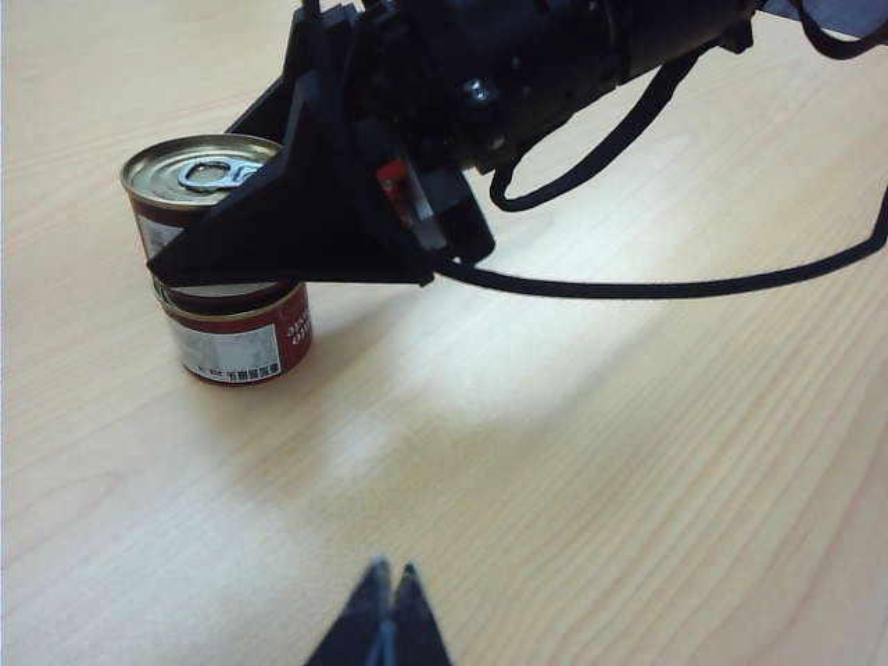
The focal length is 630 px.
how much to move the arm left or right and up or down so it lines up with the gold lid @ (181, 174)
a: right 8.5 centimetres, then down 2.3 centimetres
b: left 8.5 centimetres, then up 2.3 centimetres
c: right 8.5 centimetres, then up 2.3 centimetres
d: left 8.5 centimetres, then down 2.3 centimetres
b: left 8.5 centimetres, then up 2.3 centimetres
